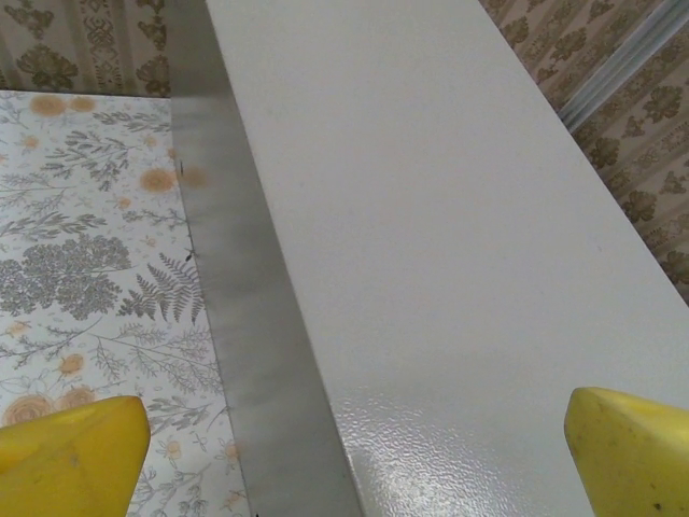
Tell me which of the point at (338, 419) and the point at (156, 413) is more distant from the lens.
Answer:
point at (156, 413)
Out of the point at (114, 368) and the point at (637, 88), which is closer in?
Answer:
point at (114, 368)
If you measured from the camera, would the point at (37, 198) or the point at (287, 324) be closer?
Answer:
point at (287, 324)
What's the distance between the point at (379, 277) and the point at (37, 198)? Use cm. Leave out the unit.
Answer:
51.1
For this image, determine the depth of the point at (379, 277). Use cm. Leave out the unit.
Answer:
17.3
